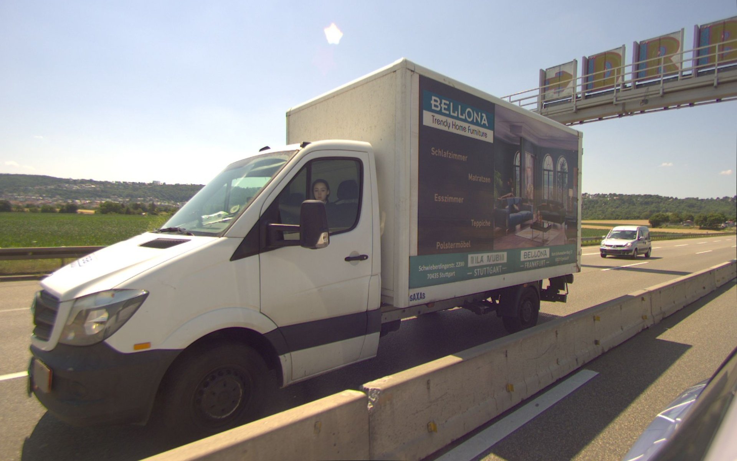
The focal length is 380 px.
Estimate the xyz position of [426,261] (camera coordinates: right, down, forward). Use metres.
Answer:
(0.63, 0.33, 3.81)

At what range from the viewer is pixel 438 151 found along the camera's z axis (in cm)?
382

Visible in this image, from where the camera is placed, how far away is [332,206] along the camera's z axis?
356 centimetres

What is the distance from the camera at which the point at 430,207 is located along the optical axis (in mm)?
3781

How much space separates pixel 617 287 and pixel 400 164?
28.9 ft

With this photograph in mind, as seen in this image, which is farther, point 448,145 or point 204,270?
point 448,145

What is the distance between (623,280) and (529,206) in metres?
8.37

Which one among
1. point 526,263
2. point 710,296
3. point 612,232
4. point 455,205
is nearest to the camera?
point 455,205

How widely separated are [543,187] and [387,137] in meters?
2.49

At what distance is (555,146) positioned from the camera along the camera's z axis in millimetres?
5539

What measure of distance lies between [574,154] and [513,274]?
8.22 feet

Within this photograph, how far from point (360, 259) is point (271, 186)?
1.86 metres

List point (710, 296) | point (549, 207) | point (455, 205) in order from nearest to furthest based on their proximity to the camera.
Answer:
point (455, 205) → point (549, 207) → point (710, 296)

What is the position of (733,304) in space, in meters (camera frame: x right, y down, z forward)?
(7.50, 1.52, 7.73)

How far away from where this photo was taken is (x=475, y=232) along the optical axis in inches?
167

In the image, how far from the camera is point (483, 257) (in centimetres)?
435

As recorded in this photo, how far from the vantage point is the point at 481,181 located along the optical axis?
14.1 feet

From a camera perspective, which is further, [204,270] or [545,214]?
[545,214]

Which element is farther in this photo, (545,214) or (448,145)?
(545,214)

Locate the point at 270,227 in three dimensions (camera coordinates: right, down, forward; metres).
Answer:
(-0.79, 0.01, 3.26)

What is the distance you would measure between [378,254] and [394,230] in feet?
1.02

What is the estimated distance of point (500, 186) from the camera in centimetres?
458

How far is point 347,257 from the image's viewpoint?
10.7 feet
